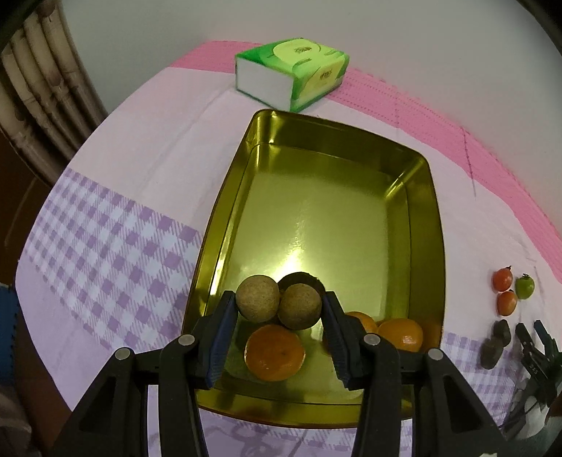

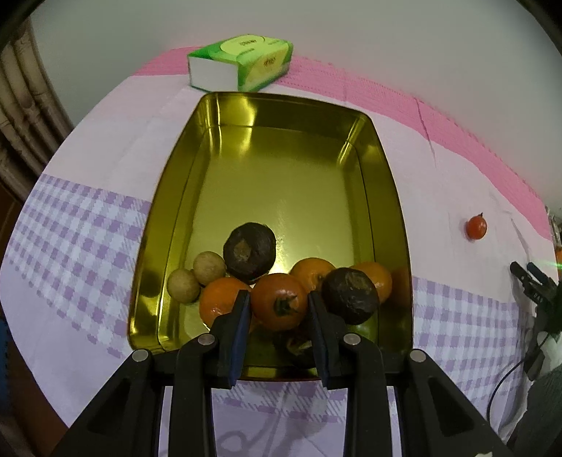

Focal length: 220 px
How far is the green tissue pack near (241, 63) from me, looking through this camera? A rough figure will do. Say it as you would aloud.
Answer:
Twenty-one centimetres
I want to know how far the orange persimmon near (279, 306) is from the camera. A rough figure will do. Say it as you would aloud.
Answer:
Ten centimetres
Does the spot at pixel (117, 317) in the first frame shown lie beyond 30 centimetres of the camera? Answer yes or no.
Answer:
No
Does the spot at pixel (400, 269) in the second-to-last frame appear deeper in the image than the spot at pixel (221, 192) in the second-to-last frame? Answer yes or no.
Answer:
Yes
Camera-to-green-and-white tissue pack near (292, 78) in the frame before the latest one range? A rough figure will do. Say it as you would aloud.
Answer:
Twenty centimetres
